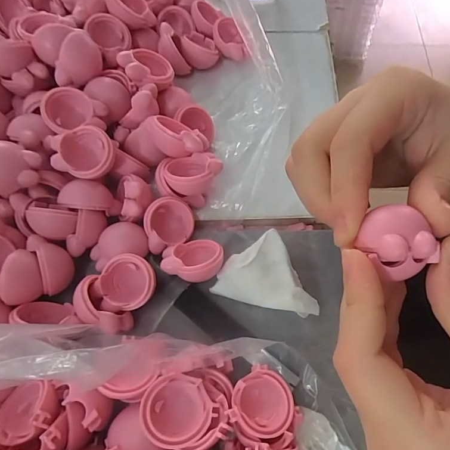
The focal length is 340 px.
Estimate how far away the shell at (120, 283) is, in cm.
18.4
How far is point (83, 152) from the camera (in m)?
0.185
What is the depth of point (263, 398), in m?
0.150
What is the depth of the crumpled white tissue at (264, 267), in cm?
19.1
